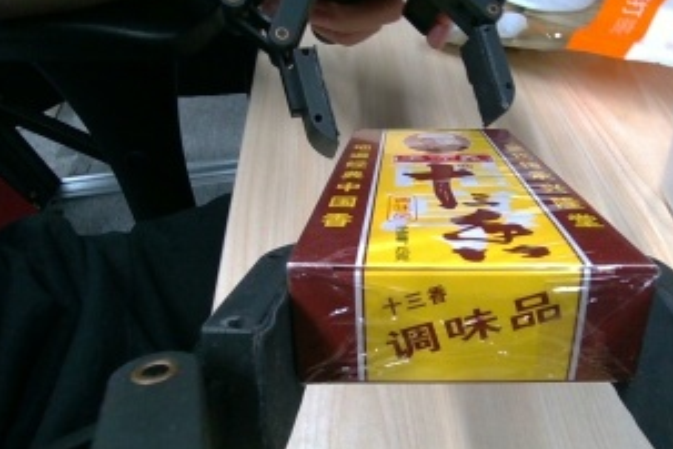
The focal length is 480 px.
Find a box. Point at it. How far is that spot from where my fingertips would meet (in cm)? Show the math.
Where the fingertips would meet: at (446, 268), depth: about 11.2 cm
Box: at (469, 278), depth: about 7.5 cm
Forward = object depth - fingertip depth = 7.5 - 11.2 = -3.7 cm
Right of the fingertips: about 0.1 cm
Down from the fingertips: about -0.1 cm
Distance = sqrt(forward^2 + right^2 + down^2) = sqrt((-3.7)^2 + 0.1^2 + (-0.1)^2) = 3.7 cm
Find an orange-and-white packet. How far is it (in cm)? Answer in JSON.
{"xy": [656, 23], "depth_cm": 30.7}
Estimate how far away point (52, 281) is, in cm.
28.5
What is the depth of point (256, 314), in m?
0.07
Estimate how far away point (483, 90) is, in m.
0.23
